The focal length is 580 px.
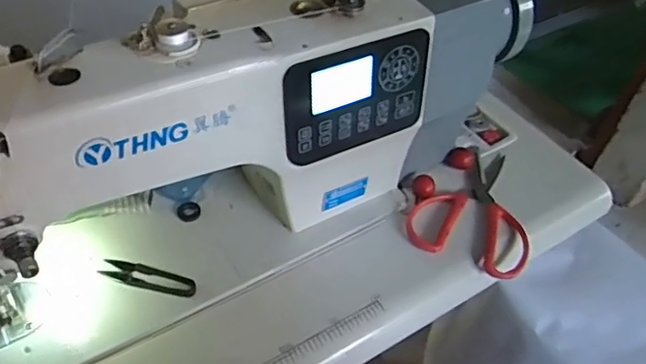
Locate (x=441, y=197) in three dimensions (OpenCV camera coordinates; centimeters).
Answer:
(13.5, 1.8, 65.5)

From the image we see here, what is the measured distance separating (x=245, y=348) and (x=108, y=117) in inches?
9.39

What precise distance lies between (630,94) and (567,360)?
106.1cm

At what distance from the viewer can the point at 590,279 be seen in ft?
2.916

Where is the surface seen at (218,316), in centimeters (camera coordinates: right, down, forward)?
(-9.5, 12.2, 52.5)

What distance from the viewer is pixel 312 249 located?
597 millimetres

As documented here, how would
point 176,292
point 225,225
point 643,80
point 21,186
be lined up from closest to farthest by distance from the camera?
point 21,186 → point 176,292 → point 225,225 → point 643,80

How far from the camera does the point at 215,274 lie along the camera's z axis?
22.88 inches

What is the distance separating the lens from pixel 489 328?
2.862 ft

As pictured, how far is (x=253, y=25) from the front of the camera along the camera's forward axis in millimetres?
478

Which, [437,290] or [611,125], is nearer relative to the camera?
[437,290]

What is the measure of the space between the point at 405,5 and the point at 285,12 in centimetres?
11.4

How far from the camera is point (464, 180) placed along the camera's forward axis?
68.5 centimetres

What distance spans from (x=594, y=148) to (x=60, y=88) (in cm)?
177.8

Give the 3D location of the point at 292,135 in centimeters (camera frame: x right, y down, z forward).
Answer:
(-2.7, -4.1, 50.6)

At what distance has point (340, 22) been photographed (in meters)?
0.494

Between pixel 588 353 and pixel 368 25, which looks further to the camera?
pixel 588 353

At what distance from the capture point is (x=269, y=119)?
48.3 centimetres

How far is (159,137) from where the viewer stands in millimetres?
440

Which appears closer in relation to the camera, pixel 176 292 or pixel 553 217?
pixel 176 292

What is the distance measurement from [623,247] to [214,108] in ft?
2.381

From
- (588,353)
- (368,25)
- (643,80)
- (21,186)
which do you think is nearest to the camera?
(21,186)

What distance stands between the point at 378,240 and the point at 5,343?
0.362 metres
